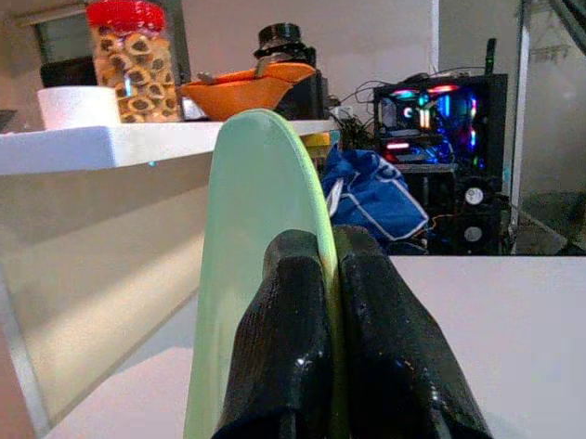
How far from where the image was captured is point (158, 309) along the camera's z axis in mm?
670

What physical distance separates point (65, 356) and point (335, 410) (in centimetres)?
51.8

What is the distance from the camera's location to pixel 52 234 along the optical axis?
18.25 inches

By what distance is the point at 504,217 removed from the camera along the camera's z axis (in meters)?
1.09

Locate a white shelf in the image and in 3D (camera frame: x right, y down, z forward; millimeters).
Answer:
[108, 144], at (-162, -66, 326)

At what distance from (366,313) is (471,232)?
3.710ft

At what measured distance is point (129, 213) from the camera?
2.012 ft

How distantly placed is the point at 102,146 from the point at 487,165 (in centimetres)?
120.2

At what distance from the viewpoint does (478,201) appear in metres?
1.05

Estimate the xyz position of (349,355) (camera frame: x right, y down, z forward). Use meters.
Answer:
(0.010, 0.023, 0.065)

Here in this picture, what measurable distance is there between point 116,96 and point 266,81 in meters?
0.23

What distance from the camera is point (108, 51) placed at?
0.49 metres

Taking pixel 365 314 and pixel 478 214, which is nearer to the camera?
pixel 365 314

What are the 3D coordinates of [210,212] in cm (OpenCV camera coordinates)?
(-4.7, -0.4, 21.4)

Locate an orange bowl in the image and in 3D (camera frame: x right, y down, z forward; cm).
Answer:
[243, 88], at (-7.9, -21.1, 59.9)

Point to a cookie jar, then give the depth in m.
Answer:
[126, 56], 0.495 m

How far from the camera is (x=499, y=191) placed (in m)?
1.10

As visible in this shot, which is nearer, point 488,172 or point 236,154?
point 236,154

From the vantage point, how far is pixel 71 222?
493mm

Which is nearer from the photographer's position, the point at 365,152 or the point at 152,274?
the point at 152,274
